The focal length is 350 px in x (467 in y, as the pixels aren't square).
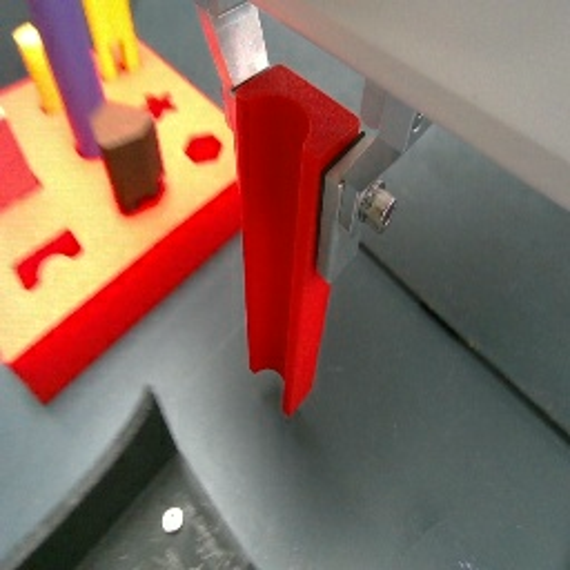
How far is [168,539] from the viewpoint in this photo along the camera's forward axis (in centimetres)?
20.9

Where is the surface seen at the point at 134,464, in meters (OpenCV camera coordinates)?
(-0.081, 0.076, 0.196)

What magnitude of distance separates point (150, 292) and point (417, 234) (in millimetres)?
229

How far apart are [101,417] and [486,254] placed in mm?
308

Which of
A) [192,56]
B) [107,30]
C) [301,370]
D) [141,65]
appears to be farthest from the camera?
[192,56]

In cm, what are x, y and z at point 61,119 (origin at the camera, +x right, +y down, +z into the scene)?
(-20.5, -11.7, 32.5)

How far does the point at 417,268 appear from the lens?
0.301 metres

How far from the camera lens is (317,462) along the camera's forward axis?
0.792 ft

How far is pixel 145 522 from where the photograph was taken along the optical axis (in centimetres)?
21.3

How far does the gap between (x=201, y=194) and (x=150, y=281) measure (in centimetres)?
6.7

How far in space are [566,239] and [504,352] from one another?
0.075 metres

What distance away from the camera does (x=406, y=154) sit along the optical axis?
30.6 cm

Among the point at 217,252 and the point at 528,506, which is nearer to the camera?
the point at 528,506

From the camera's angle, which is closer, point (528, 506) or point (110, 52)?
point (528, 506)

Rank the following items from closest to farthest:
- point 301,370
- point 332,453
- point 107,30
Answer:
point 301,370 < point 332,453 < point 107,30

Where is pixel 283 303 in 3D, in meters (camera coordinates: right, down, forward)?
(0.003, 0.009, 0.211)

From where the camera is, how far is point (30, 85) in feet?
1.139

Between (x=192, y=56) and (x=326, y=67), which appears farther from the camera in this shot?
(x=192, y=56)

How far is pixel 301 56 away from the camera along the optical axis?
1.177ft

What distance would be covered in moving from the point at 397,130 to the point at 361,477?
0.630 feet

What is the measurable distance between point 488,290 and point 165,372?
25.8 centimetres

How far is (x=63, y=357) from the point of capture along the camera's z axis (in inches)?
9.51

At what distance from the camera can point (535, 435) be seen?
0.257 metres
